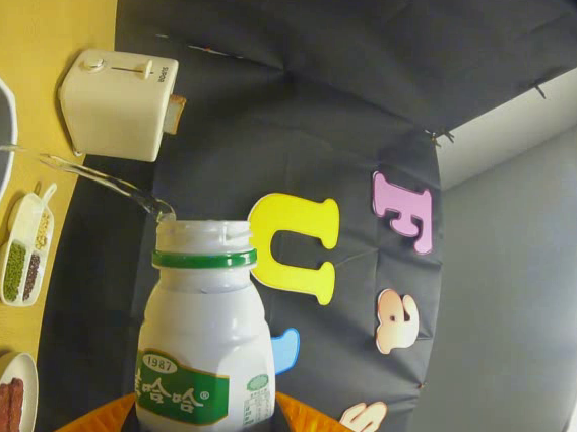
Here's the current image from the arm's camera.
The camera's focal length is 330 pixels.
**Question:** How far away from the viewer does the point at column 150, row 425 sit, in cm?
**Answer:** I'd say 9.0 centimeters.

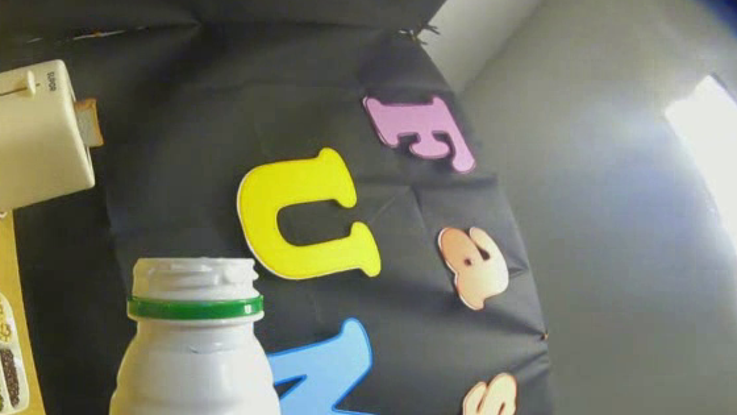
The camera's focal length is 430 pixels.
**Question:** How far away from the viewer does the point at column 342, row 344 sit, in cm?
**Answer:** I'd say 95.3 centimeters.

